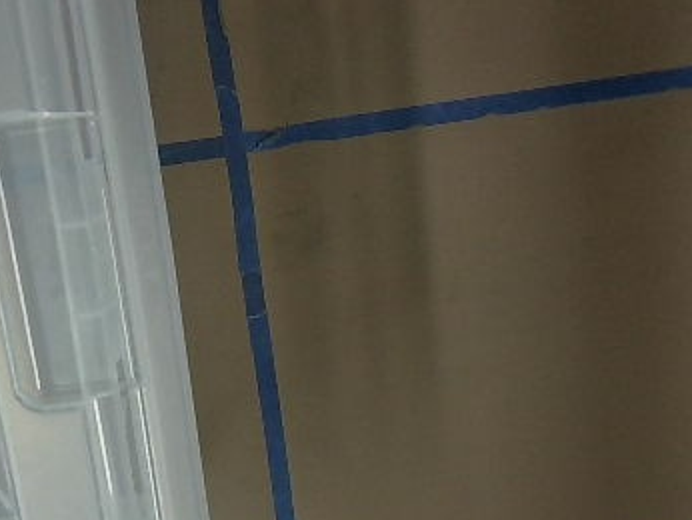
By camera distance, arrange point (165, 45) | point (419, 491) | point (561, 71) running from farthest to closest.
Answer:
1. point (419, 491)
2. point (561, 71)
3. point (165, 45)

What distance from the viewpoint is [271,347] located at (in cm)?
46.3

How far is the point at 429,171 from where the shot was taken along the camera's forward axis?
1.505ft

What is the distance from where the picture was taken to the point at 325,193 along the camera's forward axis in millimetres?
453

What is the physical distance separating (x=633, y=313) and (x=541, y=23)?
15.0cm

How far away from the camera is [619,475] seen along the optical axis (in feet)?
1.65

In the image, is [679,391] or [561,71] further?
[679,391]

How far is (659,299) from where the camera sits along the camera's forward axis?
19.14 inches

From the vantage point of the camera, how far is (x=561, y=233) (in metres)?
0.47

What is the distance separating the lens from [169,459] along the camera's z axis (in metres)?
0.30

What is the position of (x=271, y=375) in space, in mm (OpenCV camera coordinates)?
(-38, 58, 466)

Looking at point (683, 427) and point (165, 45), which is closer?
point (165, 45)

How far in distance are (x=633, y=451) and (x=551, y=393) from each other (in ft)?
0.19

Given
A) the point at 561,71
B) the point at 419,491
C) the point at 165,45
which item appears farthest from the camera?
the point at 419,491

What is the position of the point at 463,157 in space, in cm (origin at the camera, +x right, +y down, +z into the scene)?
(5.5, -4.9, 46.0)

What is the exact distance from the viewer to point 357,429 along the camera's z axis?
1.566ft

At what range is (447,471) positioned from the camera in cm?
48.9

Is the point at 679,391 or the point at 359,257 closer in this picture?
the point at 359,257

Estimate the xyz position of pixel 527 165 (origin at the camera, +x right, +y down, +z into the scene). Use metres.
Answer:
(0.086, -0.045, 0.464)

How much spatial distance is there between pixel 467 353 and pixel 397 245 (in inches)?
2.65

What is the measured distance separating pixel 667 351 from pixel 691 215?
0.228 feet

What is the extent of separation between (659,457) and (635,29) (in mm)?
217

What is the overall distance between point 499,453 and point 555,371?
2.03 inches
